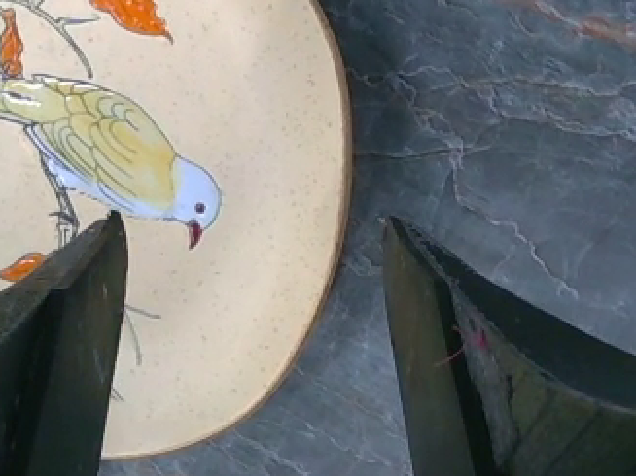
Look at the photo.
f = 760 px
1. Along the gripper's pointing direction, would the cream bird plate seen at 30,37 lie beyond a 40 mm advance? Yes or no?
yes
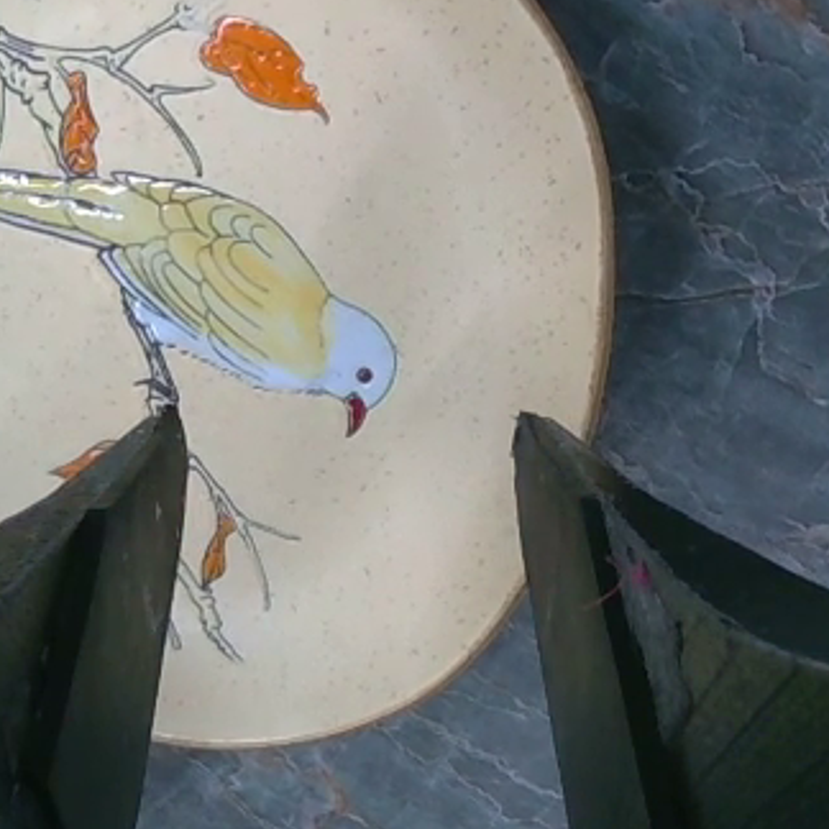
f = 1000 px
2. Along the gripper's pointing direction, would the cream bird plate seen at 129,103 lie beyond a 160 mm advance? Yes or no?
no
